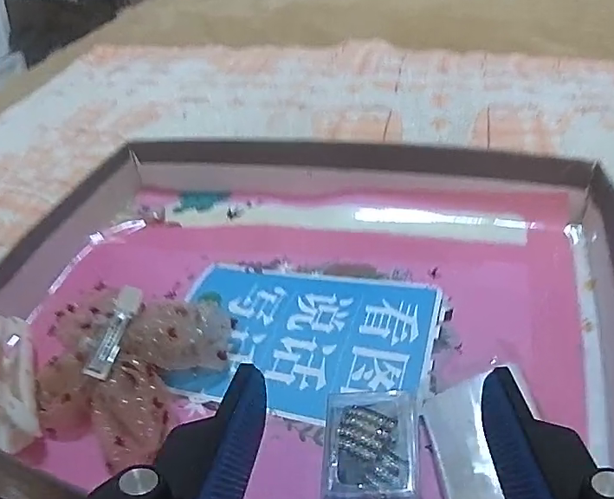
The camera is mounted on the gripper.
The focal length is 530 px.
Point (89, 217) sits 32.0 centimetres from the camera.
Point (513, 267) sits 25.3 centimetres from the camera.
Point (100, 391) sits 19.8 centimetres from the camera.
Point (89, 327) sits 22.2 centimetres from the camera.
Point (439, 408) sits 18.7 centimetres from the camera.
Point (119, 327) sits 21.6 centimetres from the camera.
